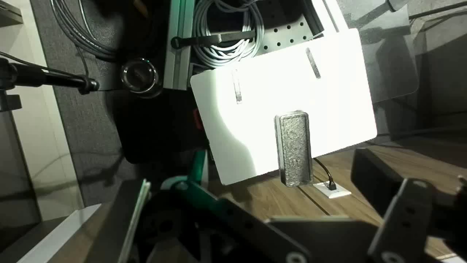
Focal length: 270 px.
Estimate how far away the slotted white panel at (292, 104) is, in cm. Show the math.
Physical size ≈ 29.7 cm
Edges: (205, 131), (367, 82)
Size in the image = sqrt((367 - 205)^2 + (131 - 82)^2) = 169 px
Depth = focal length * physical size / size in the image = 270 * 29.7 / 169 = 47.4 cm
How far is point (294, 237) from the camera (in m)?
0.083
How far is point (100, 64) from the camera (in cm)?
47.8
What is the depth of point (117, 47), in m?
0.470
